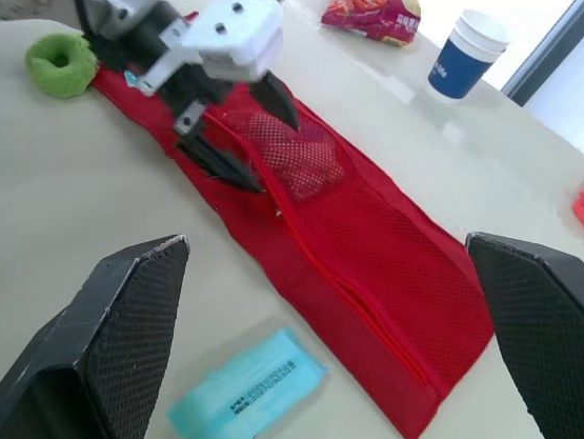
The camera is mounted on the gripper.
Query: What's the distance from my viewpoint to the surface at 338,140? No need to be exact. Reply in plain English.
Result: 429 millimeters or so.
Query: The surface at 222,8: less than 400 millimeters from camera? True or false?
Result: true
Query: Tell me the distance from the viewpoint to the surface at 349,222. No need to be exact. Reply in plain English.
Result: Around 363 millimeters.
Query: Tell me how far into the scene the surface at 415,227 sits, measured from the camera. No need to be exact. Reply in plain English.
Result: It's roughly 387 millimeters from the lens.
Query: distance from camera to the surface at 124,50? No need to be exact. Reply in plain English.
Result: The depth is 290 millimeters.
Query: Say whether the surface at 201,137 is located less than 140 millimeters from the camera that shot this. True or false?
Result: false
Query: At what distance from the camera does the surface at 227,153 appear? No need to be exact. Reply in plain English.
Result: Around 339 millimeters.
